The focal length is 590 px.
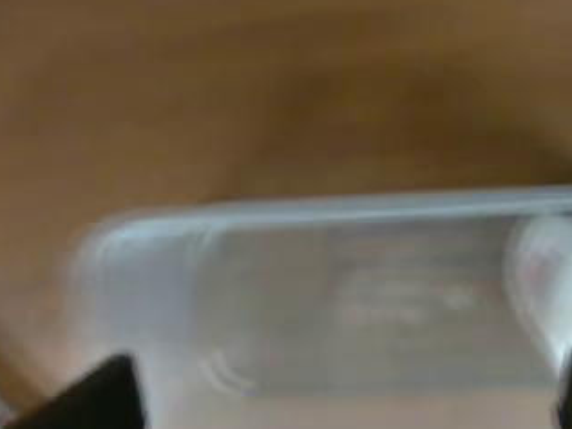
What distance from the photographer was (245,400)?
0.352 metres

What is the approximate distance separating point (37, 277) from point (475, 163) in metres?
0.259

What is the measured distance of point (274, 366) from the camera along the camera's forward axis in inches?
13.60

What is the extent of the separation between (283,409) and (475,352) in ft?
0.376

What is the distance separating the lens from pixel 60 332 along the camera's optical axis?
0.366 m

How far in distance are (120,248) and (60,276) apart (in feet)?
0.132

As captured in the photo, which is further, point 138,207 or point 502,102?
point 138,207

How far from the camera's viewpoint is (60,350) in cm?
36.8

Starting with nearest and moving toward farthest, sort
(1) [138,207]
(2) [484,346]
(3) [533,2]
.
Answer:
(3) [533,2], (2) [484,346], (1) [138,207]

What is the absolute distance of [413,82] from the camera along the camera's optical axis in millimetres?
307

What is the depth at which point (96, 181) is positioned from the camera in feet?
1.148

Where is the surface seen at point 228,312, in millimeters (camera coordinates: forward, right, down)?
(346, -31, 55)

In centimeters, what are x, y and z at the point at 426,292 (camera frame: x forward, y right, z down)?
(32.2, 7.8, 4.3)

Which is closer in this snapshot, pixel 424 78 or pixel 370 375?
pixel 424 78

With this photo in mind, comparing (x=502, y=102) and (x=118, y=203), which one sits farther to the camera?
(x=118, y=203)

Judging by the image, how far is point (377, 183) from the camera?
0.319 meters

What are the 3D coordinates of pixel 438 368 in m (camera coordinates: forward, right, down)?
(0.328, 0.086, 0.086)

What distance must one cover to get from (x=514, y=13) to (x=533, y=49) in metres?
0.021

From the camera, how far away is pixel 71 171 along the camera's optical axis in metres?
0.352

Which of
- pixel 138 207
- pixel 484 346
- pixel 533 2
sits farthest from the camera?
pixel 138 207

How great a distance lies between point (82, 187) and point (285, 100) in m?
0.128

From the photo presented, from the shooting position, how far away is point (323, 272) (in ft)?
1.088

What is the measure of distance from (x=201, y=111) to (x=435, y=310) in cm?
17.0
